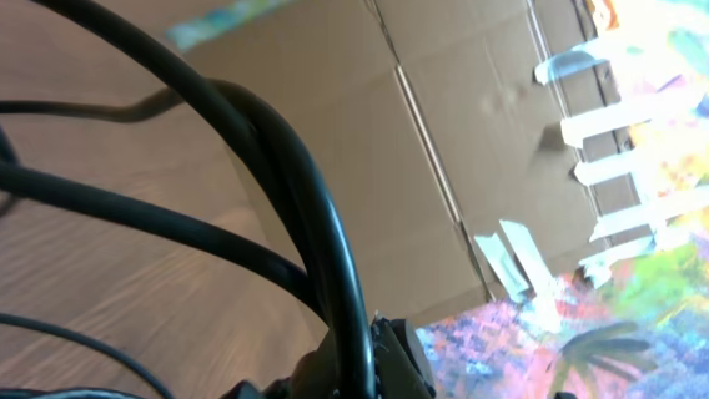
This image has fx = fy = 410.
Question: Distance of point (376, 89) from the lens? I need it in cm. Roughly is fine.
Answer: 90 centimetres, roughly.

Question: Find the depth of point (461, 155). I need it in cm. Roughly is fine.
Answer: Around 92 centimetres.

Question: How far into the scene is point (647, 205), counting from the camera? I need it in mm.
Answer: The depth is 929 millimetres.

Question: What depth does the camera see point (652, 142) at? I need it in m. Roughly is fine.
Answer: It's about 0.90 metres away.

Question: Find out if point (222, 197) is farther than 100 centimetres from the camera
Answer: No.

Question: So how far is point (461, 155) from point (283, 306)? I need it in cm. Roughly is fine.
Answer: Estimated: 53 centimetres.

